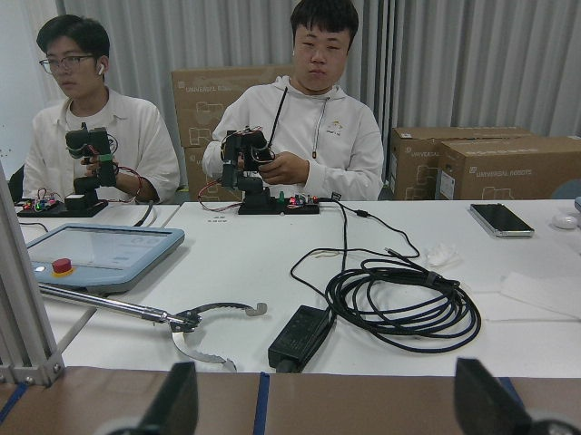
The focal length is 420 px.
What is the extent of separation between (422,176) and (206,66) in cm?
174.7

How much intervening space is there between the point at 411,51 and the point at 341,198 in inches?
86.57

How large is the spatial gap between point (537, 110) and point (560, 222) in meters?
2.695

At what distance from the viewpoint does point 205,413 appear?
1.281ft

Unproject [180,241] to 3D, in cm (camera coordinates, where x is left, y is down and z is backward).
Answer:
(22.5, 4.8, -84.6)

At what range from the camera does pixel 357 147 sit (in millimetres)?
1379

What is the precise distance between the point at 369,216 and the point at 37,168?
3.712 ft

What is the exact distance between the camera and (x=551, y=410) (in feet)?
1.251

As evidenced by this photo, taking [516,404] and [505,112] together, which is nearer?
[516,404]

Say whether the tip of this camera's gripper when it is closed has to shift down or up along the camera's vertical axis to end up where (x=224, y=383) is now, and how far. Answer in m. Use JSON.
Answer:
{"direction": "down", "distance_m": 0.109}

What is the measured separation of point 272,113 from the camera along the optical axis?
137.3 centimetres

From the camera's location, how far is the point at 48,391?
16.35 inches

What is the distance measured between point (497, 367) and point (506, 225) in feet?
1.457

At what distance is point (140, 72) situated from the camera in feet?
10.223

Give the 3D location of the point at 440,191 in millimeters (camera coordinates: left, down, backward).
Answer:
(-972, -170, -2767)

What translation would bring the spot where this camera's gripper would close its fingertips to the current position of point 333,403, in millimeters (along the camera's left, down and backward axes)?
(-27, 117, -236)

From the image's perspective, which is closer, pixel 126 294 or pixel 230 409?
pixel 230 409

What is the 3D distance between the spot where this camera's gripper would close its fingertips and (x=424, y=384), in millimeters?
299

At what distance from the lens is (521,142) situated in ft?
8.725

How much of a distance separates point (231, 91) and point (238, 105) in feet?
4.606

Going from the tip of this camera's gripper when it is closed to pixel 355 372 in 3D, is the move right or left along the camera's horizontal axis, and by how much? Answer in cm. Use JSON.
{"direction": "right", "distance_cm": 6.9}

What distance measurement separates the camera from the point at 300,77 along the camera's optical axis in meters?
1.368

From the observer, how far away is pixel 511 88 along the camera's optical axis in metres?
3.103

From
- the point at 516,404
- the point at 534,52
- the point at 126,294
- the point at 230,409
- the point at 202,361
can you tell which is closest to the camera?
the point at 516,404

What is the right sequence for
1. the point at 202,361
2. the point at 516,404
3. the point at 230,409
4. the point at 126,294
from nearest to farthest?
1. the point at 516,404
2. the point at 230,409
3. the point at 202,361
4. the point at 126,294

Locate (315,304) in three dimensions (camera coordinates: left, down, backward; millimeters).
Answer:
(-37, 140, -675)

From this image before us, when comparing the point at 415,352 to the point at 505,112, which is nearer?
the point at 415,352
